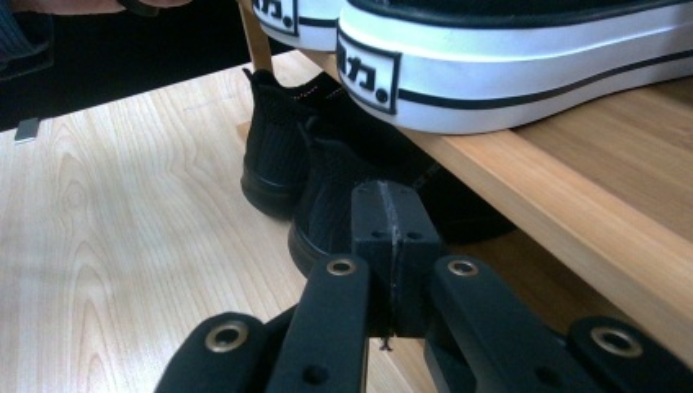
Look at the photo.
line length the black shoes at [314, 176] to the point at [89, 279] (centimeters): 22
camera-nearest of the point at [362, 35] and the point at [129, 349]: point at [362, 35]
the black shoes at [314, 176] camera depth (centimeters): 23
